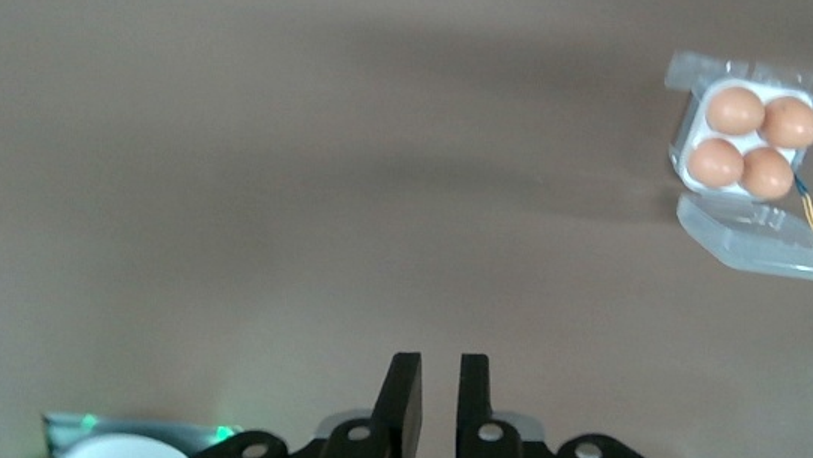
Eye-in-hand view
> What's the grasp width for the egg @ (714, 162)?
42mm
